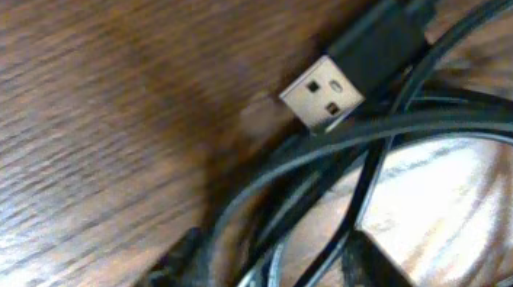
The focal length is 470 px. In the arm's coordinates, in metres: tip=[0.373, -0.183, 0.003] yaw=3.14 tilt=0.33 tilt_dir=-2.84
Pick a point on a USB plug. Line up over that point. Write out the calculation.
USB plug: at (380, 47)
Going straight down, the gripper lands at: (268, 224)
Error right in the picture ≈ 0.024 m
Error up in the picture ≈ 0.038 m
Picture right, in the arm's axes = (cos(yaw), sin(yaw)) = (cos(3.14), sin(3.14)) = (-1.000, 0.002)
Picture up, in the arm's axes = (-sin(yaw), cos(yaw)) = (-0.002, -1.000)
Move = error right × picture right + error up × picture up = 0.024 × (-1.000, 0.002) + 0.038 × (-0.002, -1.000) = (-0.024, -0.038) m
Goal = tip + move = (0.373, -0.183) + (-0.024, -0.038) = (0.349, -0.221) m
Distance to move = √((-0.024)² + (-0.038)²) = 0.045 m
Lined up already (within 0.02 m)? 0.045 ≥ 0.02, so no
